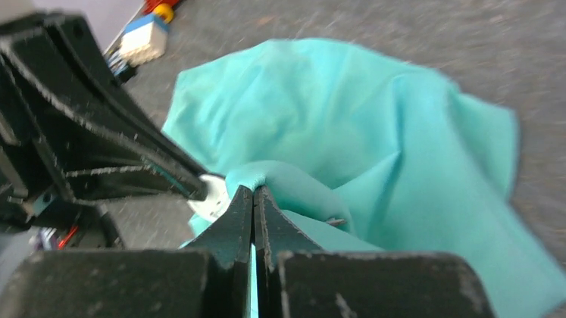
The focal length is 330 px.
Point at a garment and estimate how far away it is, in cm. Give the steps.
Pixel: (311, 118)
Opposite edges: (189, 69), (526, 228)
Apparent span = sqrt((526 - 189)^2 + (228 - 69)^2) = 373 px
Actual span: about 39.0 cm
Depth = focal length * actual span / apparent span = 330 * 39.0 / 373 = 34.5 cm
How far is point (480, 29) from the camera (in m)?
0.287
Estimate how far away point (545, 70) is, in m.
0.253
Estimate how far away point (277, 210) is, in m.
0.110
